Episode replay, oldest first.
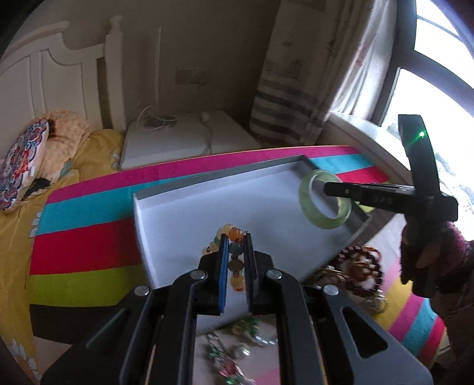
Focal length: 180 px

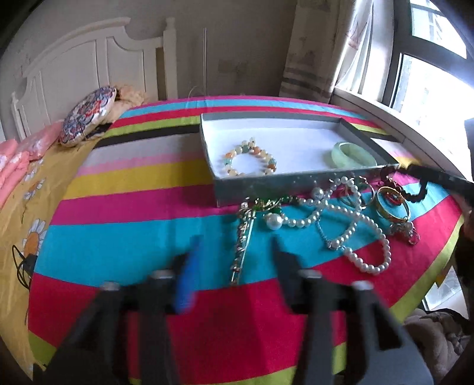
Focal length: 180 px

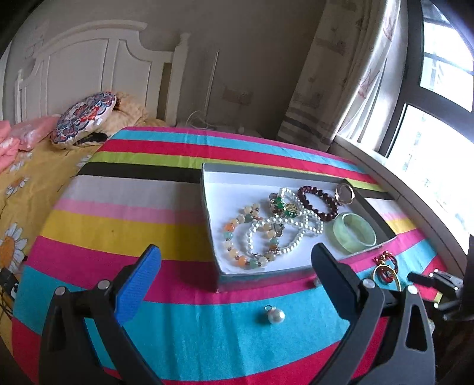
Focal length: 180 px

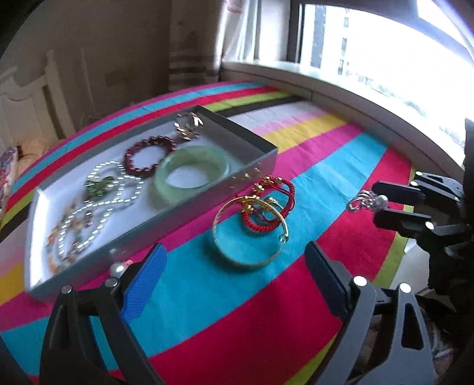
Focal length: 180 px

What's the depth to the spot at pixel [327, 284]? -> 0.08 m.
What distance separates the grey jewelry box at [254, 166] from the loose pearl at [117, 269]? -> 0.15 m.
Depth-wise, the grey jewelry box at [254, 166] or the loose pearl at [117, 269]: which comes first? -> The loose pearl.
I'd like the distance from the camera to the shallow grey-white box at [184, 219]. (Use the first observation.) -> 0.22 m.
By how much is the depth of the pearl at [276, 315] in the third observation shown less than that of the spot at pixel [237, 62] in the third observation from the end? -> 0.79 m.
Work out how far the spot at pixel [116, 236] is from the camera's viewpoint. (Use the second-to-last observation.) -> 0.16 m.
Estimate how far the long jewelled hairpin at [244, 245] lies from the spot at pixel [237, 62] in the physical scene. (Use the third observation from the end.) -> 1.16 m.
